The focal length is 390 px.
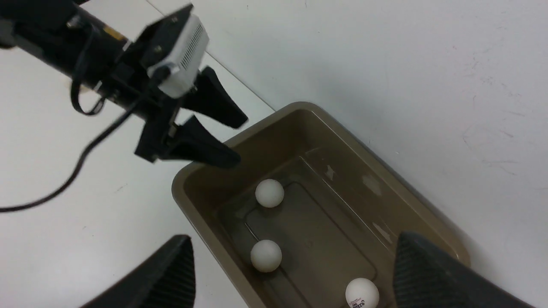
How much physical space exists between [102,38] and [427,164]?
35.6 cm

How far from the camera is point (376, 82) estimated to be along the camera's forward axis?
430 mm

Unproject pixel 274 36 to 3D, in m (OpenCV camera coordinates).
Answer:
(-0.010, -0.169, 0.526)

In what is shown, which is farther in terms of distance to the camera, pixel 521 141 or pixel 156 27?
pixel 521 141

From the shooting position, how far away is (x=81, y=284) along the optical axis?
0.502m

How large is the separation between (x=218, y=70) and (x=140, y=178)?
239 millimetres

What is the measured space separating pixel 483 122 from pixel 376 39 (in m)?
0.129

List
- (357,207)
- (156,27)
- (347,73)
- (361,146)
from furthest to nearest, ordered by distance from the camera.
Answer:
(357,207) > (361,146) > (347,73) > (156,27)

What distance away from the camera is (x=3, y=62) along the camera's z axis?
697 millimetres

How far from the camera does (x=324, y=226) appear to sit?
54.5 cm

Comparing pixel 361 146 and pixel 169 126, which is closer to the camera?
pixel 169 126

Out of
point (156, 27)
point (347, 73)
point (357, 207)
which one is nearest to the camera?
point (156, 27)

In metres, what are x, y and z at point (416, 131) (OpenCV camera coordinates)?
(0.149, -0.032, 0.431)

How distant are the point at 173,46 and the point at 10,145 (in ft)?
1.581

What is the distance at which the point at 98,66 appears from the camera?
30.9cm

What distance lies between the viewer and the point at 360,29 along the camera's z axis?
400 mm

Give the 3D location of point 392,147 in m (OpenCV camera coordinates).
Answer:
(0.136, -0.017, 0.480)

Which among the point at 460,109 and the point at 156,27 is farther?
the point at 460,109

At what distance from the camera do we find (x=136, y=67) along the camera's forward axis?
32.7cm

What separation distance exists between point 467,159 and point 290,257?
25.5cm

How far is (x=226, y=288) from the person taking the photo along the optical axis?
1.649 feet

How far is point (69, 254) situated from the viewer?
1.712 feet
